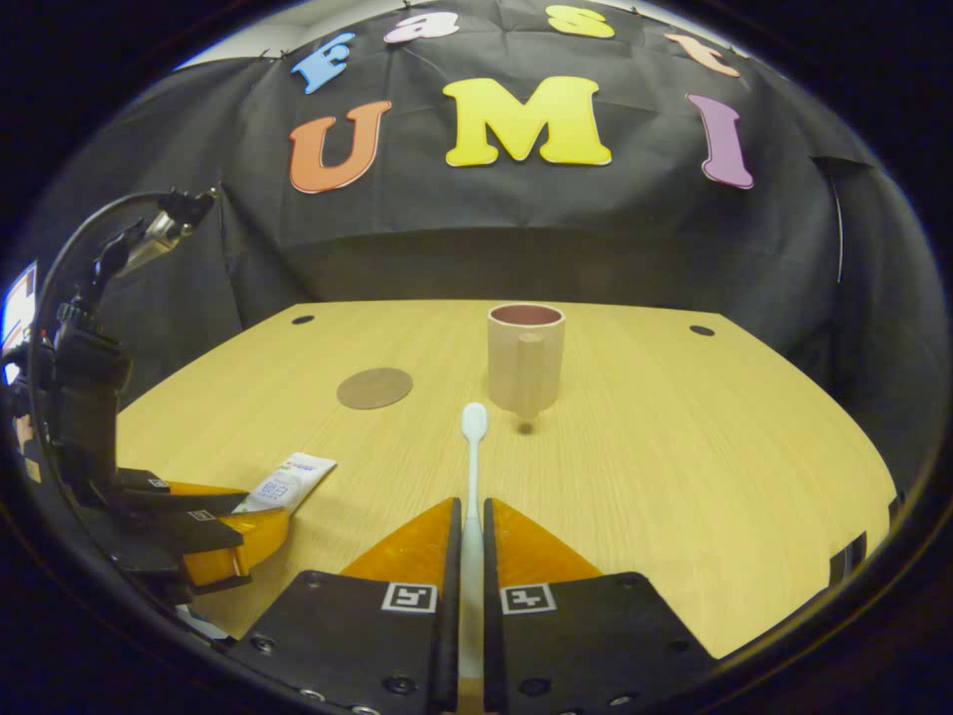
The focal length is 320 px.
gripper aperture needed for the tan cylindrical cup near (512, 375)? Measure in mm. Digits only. 69
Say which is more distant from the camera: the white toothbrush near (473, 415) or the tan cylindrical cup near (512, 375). tan cylindrical cup
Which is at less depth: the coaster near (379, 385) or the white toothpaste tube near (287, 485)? white toothpaste tube
